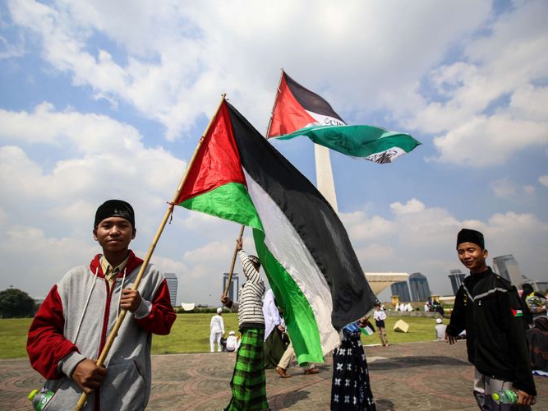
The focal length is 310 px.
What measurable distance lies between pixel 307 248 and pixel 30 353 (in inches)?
111

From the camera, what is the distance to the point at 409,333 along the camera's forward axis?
20.4 metres

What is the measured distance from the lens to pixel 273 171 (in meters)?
4.23

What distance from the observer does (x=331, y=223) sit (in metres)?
4.30

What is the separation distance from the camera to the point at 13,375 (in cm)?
813

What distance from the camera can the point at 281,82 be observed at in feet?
23.6

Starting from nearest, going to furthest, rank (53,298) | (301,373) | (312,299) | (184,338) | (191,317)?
(53,298), (312,299), (301,373), (184,338), (191,317)

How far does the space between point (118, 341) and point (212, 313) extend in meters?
33.0

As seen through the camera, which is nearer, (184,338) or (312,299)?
(312,299)

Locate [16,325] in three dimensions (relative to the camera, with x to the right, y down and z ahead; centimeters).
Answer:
(-1884, 877, 2242)

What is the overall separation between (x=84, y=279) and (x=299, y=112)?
5.46 m

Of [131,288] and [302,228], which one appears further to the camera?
[302,228]

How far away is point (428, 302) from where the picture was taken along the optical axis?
3696cm

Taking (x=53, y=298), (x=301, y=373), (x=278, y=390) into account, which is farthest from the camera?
(x=301, y=373)

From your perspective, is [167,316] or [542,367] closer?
[167,316]

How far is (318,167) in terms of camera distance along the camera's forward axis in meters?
17.5

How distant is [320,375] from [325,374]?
0.22 meters

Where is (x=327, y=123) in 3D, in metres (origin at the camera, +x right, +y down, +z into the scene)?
(1.09, -1.68, 6.28)

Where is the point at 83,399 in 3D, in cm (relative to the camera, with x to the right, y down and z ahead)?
(-112, 114, 180)

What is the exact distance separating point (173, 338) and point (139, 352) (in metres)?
17.3

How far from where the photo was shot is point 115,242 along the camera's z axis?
2.28 m

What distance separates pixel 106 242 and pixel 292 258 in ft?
6.95

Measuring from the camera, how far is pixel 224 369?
8.66m
